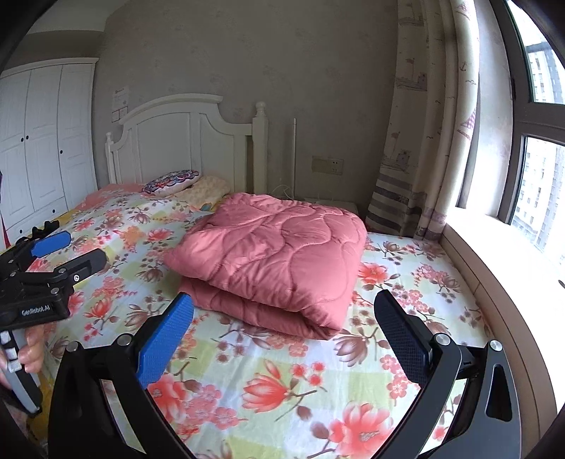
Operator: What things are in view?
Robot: A bed with a floral sheet, a folded pink quilt, a headboard, pillows, a wardrobe, a curtain, a window and black grippers are in view.
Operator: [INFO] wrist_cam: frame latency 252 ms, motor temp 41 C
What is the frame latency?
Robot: 252 ms
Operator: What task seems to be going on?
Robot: Folding or spreading bedding
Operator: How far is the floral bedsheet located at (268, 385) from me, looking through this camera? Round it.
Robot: about 0.21 m
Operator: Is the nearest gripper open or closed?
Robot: The nearest gripper is open.
